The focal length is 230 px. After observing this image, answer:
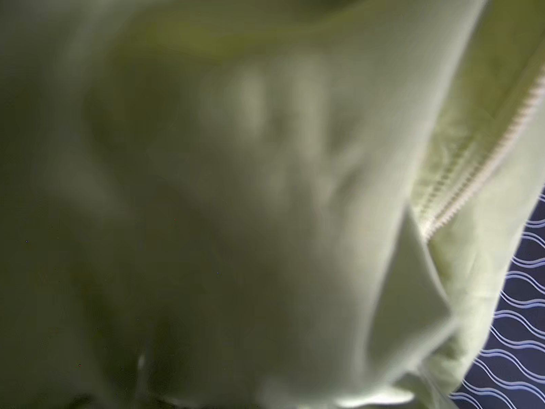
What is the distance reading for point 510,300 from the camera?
1.843 feet

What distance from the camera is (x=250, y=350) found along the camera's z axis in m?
0.094

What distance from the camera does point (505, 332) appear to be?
1.844 ft

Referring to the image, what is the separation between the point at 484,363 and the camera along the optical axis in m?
0.577

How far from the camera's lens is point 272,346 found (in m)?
0.099

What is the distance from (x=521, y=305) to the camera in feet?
1.811

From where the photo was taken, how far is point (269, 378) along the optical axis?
72 millimetres

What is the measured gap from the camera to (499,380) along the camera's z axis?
56.2 cm
